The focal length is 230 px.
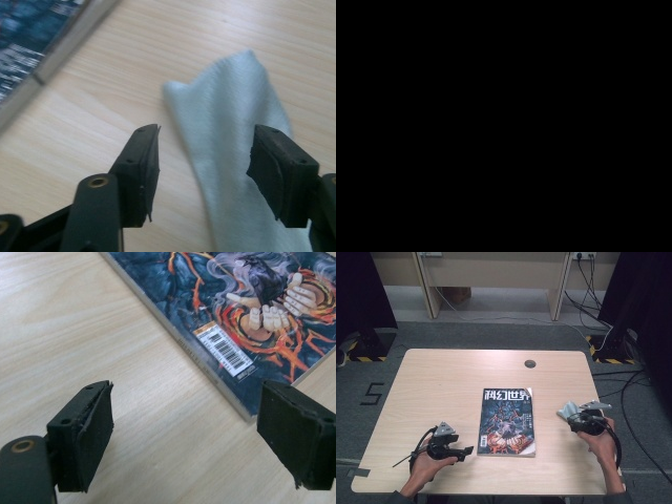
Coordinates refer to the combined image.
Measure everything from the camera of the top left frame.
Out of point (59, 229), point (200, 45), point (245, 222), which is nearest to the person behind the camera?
point (59, 229)

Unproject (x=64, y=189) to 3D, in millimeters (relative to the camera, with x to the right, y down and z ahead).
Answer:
(-62, 38, 141)

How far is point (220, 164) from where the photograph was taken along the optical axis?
0.134m

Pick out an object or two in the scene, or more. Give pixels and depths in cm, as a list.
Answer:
- pale cloth (230,147): 12.1 cm

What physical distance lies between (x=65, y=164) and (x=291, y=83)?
0.569 ft

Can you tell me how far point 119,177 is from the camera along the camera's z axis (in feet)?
0.238

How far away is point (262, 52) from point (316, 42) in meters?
0.054

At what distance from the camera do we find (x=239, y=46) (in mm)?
191

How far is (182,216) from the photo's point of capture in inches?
5.28

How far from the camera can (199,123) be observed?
142 millimetres

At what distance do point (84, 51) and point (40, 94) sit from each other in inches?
1.96

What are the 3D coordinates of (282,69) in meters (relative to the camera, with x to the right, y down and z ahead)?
(0.093, -0.046, 0.179)

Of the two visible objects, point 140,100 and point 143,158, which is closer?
point 143,158

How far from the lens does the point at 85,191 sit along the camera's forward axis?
6.4 cm

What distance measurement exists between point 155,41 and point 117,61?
0.036 m

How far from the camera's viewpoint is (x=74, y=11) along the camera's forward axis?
0.647 ft

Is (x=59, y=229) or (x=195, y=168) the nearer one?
(x=59, y=229)

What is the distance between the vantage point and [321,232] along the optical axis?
0.061 metres
